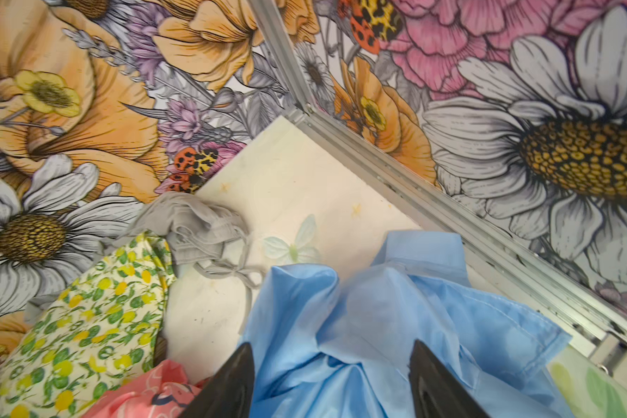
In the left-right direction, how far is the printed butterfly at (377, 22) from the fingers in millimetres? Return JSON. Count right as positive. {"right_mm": 57}
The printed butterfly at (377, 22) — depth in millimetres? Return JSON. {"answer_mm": 274}
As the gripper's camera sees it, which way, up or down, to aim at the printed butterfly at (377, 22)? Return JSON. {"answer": "up"}
